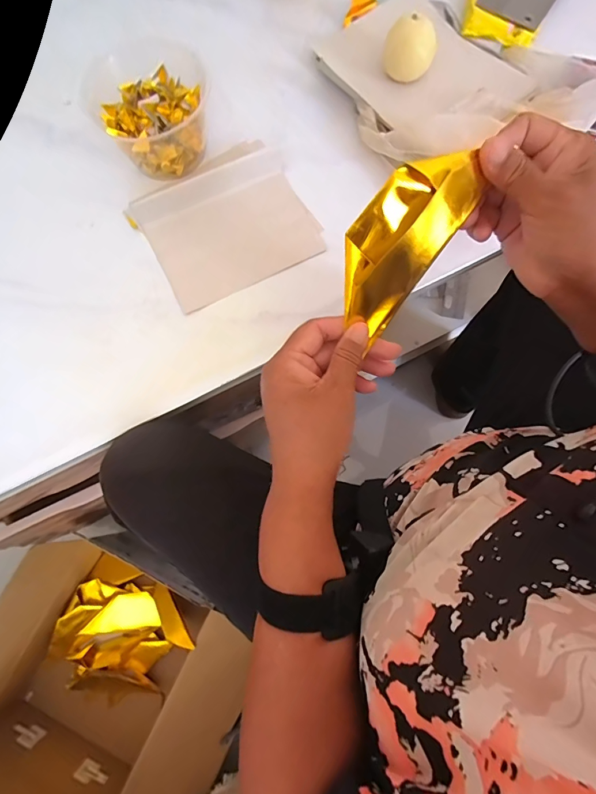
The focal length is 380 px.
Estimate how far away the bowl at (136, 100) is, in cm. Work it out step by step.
Edges: (150, 37), (151, 178)
Actual size ~ 17.1 cm
Apparent size = sqrt((151 - 150)**2 + (178 - 37)**2) = 141 px
Depth = focal length * actual size / apparent size = 380 * 17.1 / 141 = 46.1 cm
